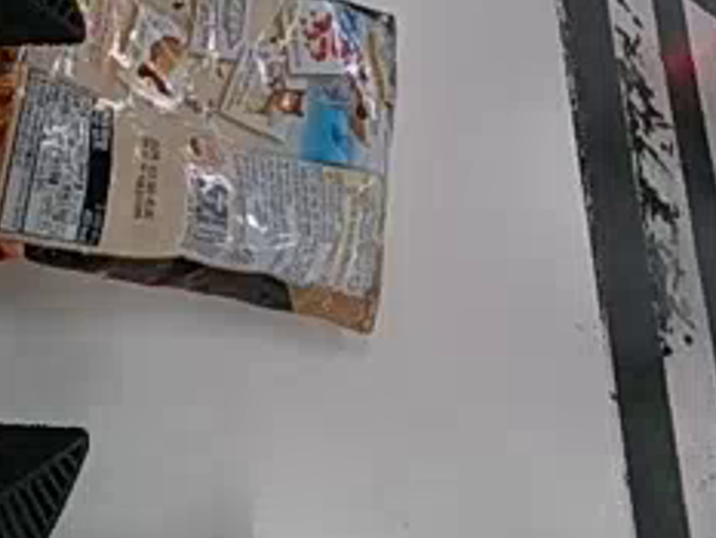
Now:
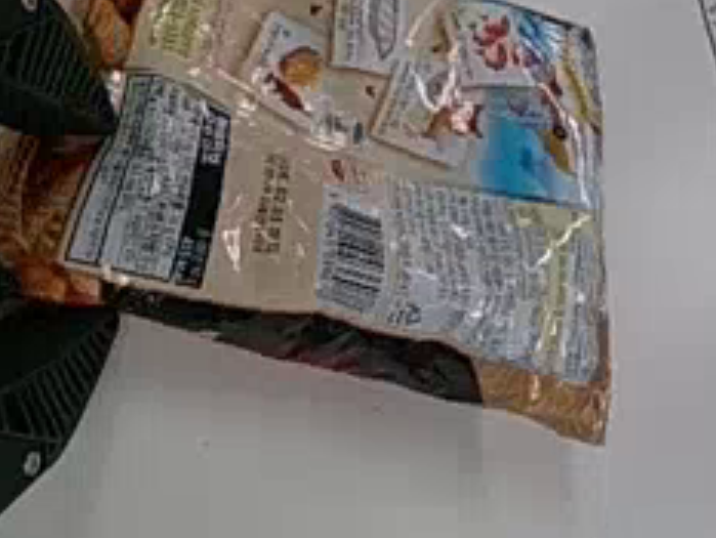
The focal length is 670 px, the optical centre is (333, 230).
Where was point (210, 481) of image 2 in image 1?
[134, 372]
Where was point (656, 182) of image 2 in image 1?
[496, 158]
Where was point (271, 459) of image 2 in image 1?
[179, 359]
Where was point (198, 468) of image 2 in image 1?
[125, 363]
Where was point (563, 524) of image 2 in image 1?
[393, 412]
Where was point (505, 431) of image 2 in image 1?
[354, 346]
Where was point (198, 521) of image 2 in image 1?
[125, 398]
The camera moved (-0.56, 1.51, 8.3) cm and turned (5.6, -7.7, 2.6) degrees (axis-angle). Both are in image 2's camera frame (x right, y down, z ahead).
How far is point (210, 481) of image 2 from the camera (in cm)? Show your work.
Match in image 1: (134, 372)
Lens distortion: small
Corrected for the turn = (134, 372) rotated by (-5.6, 7.7, -2.6) degrees = (233, 444)
Parallax in y = 444 − 481 = -37 px
Pixels from centre = 444 − 230 = 214 px
Depth = (focal length × move down − pixels from centre × move ahead) ÷ parallax = (670 × 1.51 − 214 × 8.3) ÷ (-37) = (1011.7 − 1776.2) ÷ (-37) = -764.5 ÷ (-37) = 20.7 cm
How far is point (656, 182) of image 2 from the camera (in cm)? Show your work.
Match in image 1: (496, 158)
Lens distortion: small
Corrected for the turn = (496, 158) rotated by (-5.6, 7.7, -2.6) degrees = (592, 213)
Parallax in x = 592 − 656 = -64 px
Pixels from centre = 592 − 333 = 259 px
Depth = (focal length × move right − pixels from centre × move ahead) ÷ parallax = (670 × (-0.56) − 259 × 8.3) ÷ (-64) = (-375.2 − 2149.7) ÷ (-64) = -2524.9 ÷ (-64) = 39.5 cm
